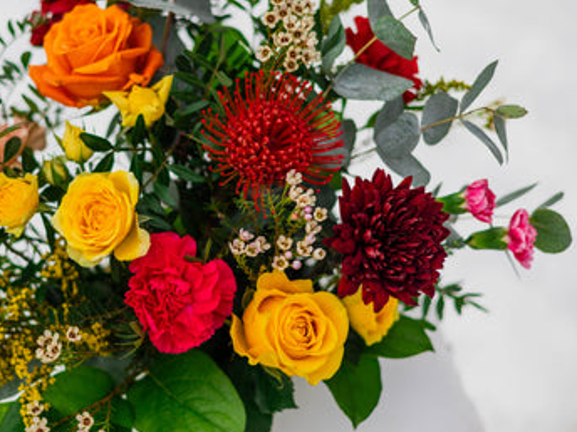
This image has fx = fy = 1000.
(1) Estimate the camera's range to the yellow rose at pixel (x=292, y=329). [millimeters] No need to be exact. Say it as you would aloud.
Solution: Five hundred thirteen millimetres
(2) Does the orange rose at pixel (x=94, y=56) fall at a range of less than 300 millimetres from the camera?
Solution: No
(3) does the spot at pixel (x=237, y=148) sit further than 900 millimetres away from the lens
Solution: No
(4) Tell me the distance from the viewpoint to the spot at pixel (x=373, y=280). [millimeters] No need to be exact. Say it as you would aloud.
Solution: Four hundred ninety-one millimetres
